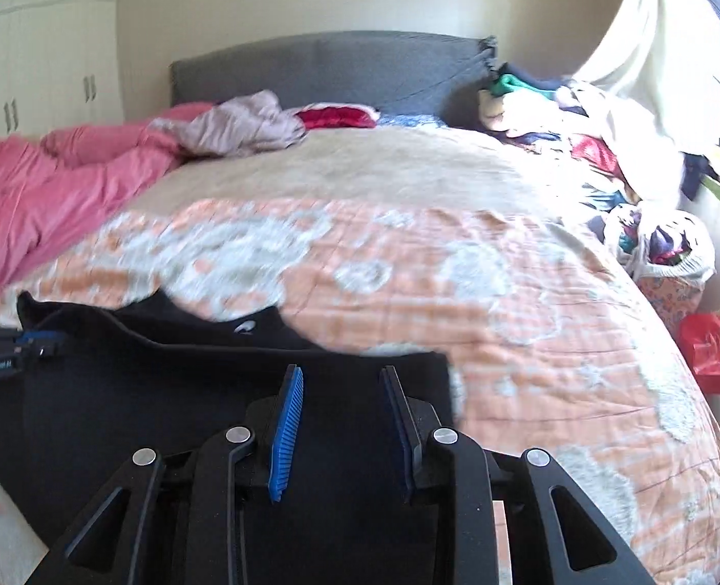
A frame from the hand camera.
> Which sits in front relative to the camera, the grey headboard seen at x=333, y=69 or the crumpled mauve garment seen at x=241, y=126? Tell me briefly.
The crumpled mauve garment is the nearer one.
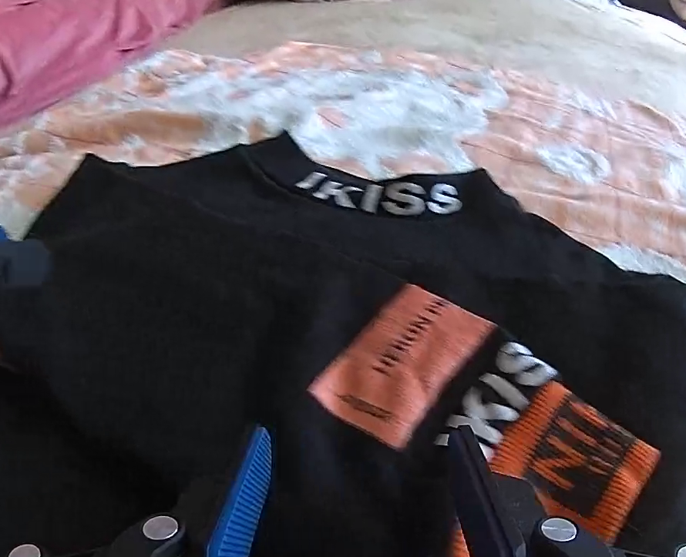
> Which sits in front relative to the camera, the spot at x=385, y=214 or the spot at x=324, y=501? Tell me briefly.
The spot at x=324, y=501 is the nearer one.
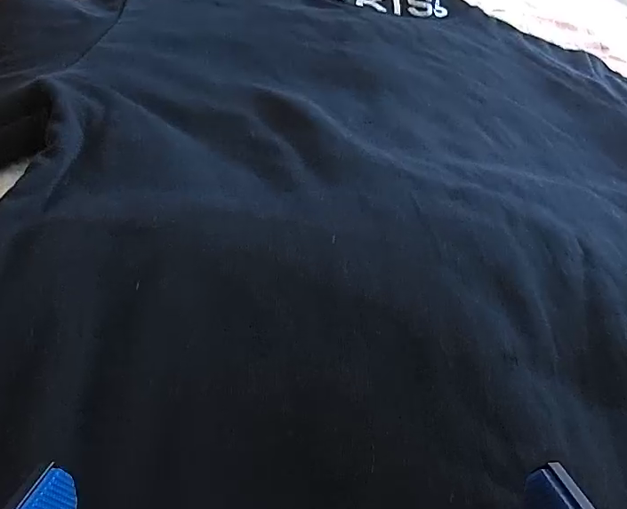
> Which sits in front relative to the camera, the black long-sleeved sweater seen at x=295, y=252 or the spot at x=525, y=195? Tell me briefly.
The black long-sleeved sweater seen at x=295, y=252 is the nearer one.
